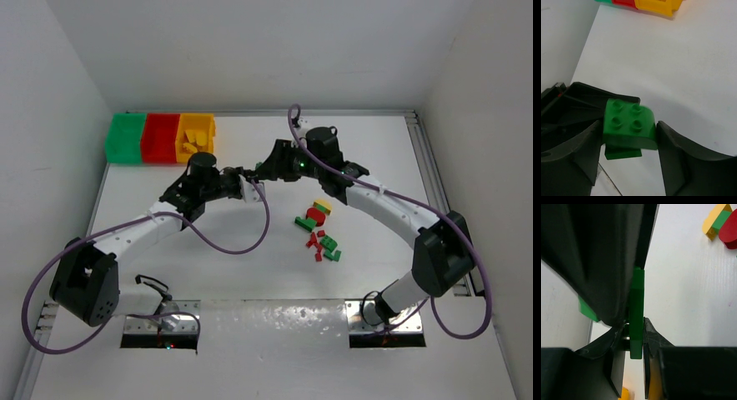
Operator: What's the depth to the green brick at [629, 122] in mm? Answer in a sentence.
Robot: The distance between the camera and the green brick at [629, 122] comes out to 128 mm.
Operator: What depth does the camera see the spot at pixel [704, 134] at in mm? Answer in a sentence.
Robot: The camera sees the spot at pixel [704, 134] at a depth of 316 mm.
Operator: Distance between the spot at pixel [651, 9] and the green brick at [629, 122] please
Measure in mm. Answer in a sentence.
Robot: Measured point to point, the spot at pixel [651, 9] and the green brick at [629, 122] are 360 mm apart.
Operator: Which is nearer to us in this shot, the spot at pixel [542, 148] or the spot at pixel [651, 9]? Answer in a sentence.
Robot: In the depth comparison of the spot at pixel [542, 148] and the spot at pixel [651, 9], the closer one is the spot at pixel [542, 148].
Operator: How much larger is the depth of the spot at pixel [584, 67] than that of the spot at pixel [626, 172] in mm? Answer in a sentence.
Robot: The spot at pixel [584, 67] sits deeper in the scene than the spot at pixel [626, 172], by 187 mm.
